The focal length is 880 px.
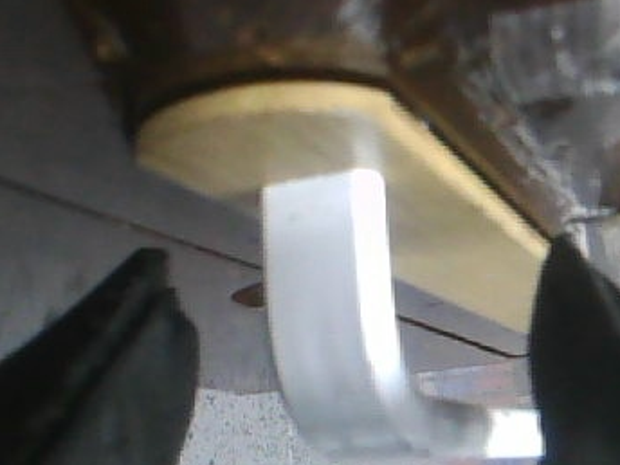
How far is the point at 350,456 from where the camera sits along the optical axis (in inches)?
4.28

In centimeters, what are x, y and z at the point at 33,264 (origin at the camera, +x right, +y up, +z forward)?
(-4.3, -0.5, 14.4)

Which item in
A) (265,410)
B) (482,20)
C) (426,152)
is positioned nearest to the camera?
(482,20)

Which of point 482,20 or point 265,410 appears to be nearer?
point 482,20

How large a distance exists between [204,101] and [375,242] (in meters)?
0.027

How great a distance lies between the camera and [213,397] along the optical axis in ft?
1.201

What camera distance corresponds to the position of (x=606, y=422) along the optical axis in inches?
3.77

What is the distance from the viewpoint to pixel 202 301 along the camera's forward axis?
0.193 m

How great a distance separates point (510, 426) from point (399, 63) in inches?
3.04

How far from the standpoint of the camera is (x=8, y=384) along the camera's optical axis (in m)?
0.087

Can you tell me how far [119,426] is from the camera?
0.327 ft

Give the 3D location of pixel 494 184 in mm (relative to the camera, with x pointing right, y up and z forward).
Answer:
(26, 7, 124)

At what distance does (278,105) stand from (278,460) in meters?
0.337

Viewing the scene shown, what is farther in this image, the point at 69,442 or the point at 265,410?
the point at 265,410

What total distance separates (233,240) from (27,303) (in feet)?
0.142

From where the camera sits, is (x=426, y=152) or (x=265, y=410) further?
(x=265, y=410)

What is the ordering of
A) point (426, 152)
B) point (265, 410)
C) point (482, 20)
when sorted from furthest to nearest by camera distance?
point (265, 410)
point (426, 152)
point (482, 20)

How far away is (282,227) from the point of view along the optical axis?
105 millimetres

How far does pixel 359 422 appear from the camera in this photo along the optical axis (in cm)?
10.4

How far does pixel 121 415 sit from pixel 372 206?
35 millimetres

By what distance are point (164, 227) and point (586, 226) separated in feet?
0.232

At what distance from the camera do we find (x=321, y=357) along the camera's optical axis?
0.104 m

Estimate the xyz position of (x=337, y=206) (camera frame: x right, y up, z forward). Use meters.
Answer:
(0.003, 0.003, 0.103)
